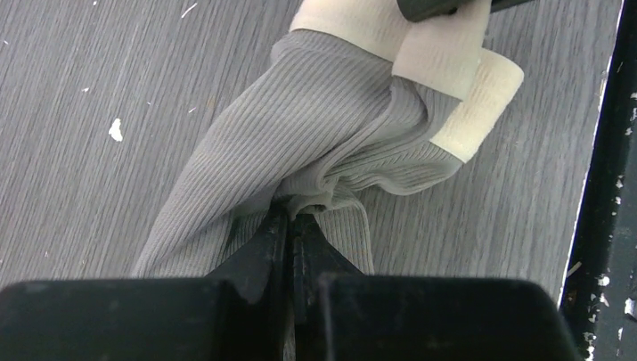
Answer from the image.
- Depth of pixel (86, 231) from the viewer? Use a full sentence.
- Looking through the camera, pixel (86, 231) is about 6.4 inches away.
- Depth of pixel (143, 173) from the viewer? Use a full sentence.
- Looking through the camera, pixel (143, 173) is about 6.5 inches away.
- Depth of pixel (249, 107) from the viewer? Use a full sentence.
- Looking through the camera, pixel (249, 107) is about 4.3 inches away.
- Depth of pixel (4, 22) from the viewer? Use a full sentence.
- Looking through the camera, pixel (4, 22) is about 7.2 inches away.
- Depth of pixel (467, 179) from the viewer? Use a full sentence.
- Looking through the camera, pixel (467, 179) is about 5.9 inches away.
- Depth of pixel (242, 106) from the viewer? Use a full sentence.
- Looking through the camera, pixel (242, 106) is about 4.4 inches away.
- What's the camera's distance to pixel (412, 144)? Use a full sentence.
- The depth of pixel (412, 144) is 4.5 inches.
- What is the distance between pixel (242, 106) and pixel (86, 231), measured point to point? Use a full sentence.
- From pixel (242, 106) to pixel (86, 231) it is 4.1 inches.
